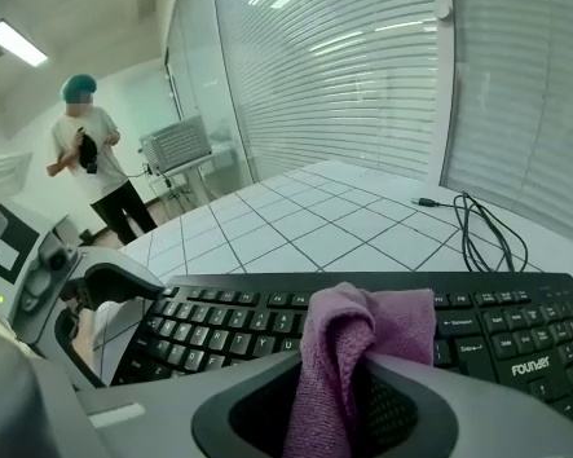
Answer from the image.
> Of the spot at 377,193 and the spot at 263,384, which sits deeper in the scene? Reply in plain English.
The spot at 377,193 is more distant.
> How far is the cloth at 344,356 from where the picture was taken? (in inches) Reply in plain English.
Estimated at 3.0 inches.
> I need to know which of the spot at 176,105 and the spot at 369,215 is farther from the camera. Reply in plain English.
Farther: the spot at 176,105
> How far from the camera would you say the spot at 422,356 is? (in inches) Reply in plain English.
About 3.1 inches.
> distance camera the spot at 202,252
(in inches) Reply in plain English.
The spot at 202,252 sits about 11.5 inches away.
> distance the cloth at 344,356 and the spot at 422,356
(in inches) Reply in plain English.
Estimated: 2.1 inches.
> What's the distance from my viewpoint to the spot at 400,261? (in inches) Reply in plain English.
Depth: 7.3 inches.
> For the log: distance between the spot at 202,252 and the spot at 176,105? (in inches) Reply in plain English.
Just about 168.6 inches.
